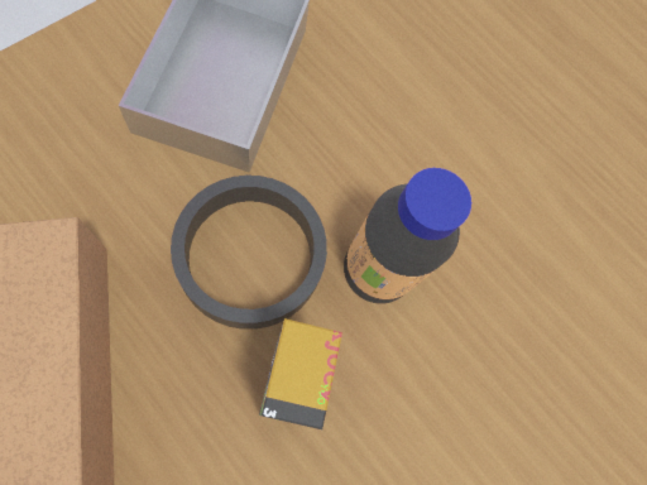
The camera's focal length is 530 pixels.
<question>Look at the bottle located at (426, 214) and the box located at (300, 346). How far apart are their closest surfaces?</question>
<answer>About 1.9 in</answer>
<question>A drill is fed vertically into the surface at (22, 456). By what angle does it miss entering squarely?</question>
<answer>About 0°</answer>
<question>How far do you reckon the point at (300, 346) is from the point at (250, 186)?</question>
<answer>About 5.4 in</answer>
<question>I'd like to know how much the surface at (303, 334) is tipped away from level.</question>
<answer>About 0°</answer>
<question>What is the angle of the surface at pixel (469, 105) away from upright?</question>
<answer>About 90°</answer>
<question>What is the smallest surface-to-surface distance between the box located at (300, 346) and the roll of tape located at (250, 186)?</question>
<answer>About 0.5 in</answer>
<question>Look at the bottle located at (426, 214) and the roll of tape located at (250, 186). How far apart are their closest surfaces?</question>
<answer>About 0.5 in</answer>
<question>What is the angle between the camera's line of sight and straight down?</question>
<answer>About 19°</answer>
